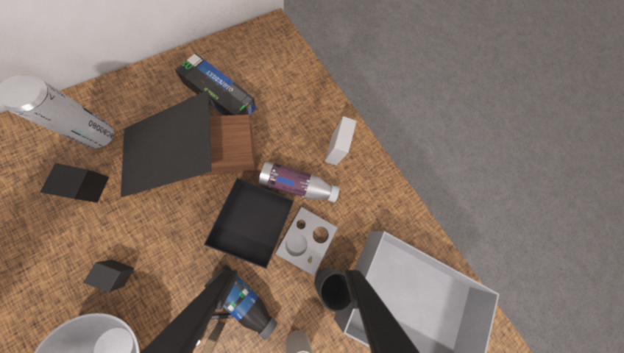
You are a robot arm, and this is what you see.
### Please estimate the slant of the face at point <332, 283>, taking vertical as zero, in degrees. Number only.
90

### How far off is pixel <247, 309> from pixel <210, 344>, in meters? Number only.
0.061

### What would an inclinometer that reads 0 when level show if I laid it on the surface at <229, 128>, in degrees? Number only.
0

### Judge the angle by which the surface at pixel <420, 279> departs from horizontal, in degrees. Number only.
0

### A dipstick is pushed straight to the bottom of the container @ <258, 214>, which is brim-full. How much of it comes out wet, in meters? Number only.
0.038

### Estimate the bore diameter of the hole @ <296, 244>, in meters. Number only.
0.039

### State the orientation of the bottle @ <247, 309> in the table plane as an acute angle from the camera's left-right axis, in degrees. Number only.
43

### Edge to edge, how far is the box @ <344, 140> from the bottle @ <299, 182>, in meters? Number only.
0.043

